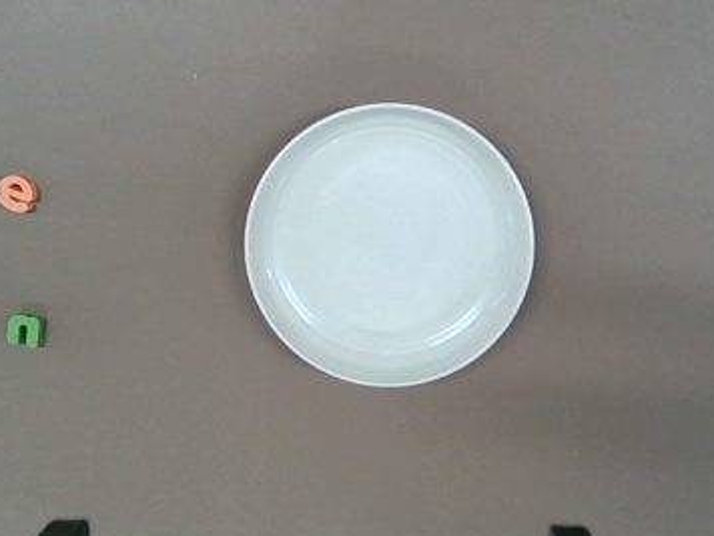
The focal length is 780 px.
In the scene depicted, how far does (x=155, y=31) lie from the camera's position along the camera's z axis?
52.8 centimetres

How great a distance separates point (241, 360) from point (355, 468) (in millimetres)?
121

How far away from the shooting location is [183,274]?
568 millimetres

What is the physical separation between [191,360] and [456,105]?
0.268 meters

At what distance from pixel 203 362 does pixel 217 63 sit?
0.713 feet

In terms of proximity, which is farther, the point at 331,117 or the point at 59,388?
the point at 59,388

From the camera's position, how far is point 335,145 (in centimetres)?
52.9

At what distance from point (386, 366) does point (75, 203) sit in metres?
0.252

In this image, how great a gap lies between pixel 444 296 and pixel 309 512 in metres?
0.204

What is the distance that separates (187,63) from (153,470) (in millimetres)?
309

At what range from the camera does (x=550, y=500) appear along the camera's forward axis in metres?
0.596

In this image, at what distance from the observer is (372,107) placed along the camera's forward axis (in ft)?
1.668

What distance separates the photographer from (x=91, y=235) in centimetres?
56.4

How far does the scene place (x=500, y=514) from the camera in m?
0.601

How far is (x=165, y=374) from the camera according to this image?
58.8 centimetres

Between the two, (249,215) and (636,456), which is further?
(636,456)

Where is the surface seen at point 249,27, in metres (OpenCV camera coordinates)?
(-0.072, -0.163, 0.524)

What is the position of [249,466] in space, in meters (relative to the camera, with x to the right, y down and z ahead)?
(-0.082, 0.153, 0.601)

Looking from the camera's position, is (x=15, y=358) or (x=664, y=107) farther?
(x=15, y=358)

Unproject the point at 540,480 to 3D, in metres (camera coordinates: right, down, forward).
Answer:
(0.141, 0.163, 0.592)

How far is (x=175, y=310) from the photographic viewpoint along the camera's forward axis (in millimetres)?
575
